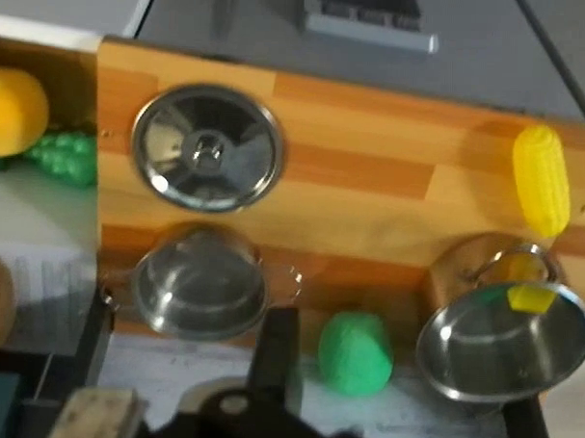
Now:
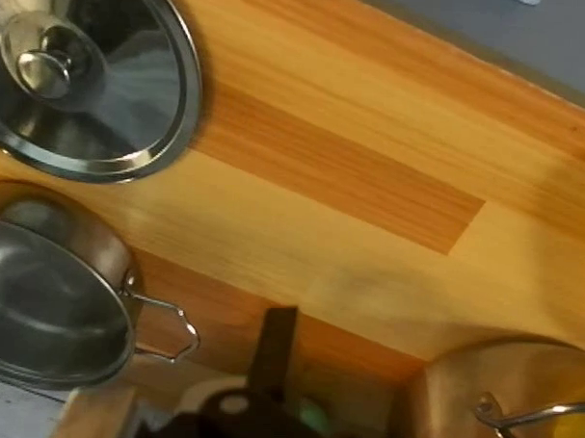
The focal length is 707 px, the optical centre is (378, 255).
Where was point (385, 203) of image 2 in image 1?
[385, 180]
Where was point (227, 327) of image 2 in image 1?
[313, 278]
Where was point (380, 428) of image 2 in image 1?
[414, 319]
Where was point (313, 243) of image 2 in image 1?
[352, 213]
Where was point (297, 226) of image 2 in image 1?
[342, 206]
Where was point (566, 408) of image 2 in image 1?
[501, 253]
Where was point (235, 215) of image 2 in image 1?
[308, 209]
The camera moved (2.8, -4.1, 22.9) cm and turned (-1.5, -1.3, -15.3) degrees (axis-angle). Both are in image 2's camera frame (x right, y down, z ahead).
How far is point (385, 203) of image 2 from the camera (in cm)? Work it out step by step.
Match in image 1: (385, 180)
Lens distortion: small
Corrected for the turn = (385, 180) rotated by (1.5, 1.3, 15.3) degrees = (423, 168)
Disparity in x = 423 − 385 = 38 px
Pixels from centre = 423 − 378 = 45 px
Depth = (focal length × move right − pixels from centre × move ahead) ÷ disparity = (707 × 2.8 − 45 × 22.9) ÷ 38 = (1979.6 − 1030.5) ÷ 38 = 949.1 ÷ 38 = 25.0 cm
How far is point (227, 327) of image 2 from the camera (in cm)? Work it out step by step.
Match in image 1: (313, 278)
Lens distortion: small
Corrected for the turn = (313, 278) rotated by (1.5, 1.3, 15.3) degrees = (328, 244)
Disparity in x = 328 − 227 = 101 px
Pixels from centre = 328 − 378 = -50 px
Depth = (focal length × move right − pixels from centre × move ahead) ÷ disparity = (707 × 2.8 − (-50) × 22.9) ÷ 101 = (1979.6 − (-1145)) ÷ 101 = 3124.6 ÷ 101 = 30.9 cm
